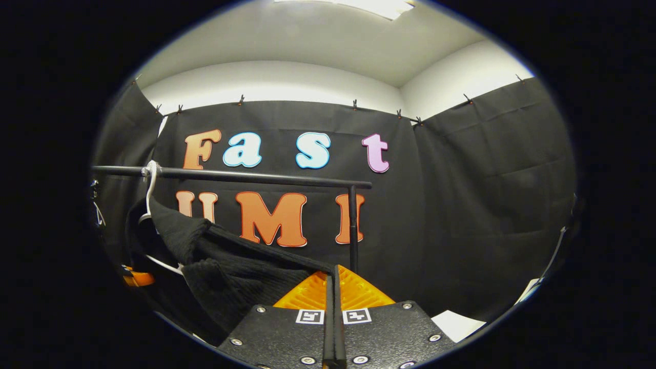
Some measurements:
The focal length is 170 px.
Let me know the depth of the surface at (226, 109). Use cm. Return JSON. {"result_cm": 89.6}
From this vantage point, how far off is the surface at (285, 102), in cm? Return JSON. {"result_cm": 101.0}
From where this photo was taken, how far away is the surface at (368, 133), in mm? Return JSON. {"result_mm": 1095}
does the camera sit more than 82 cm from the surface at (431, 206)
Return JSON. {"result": true}
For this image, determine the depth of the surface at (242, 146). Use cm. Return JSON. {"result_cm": 86.8}
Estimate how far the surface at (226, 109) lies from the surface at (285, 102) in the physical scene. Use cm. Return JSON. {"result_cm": 46.1}
